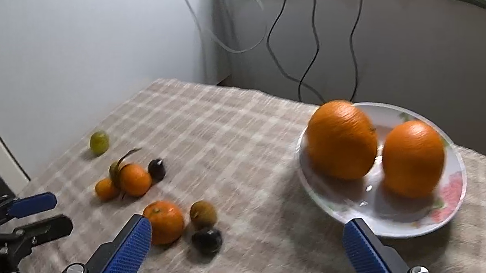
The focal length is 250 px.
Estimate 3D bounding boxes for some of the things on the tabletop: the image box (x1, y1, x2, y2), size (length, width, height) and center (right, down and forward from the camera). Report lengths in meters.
1. brown round fruit: [190, 200, 217, 230], [0.022, 0.020, 0.021], [-0.034, 0.073, 0.215] m

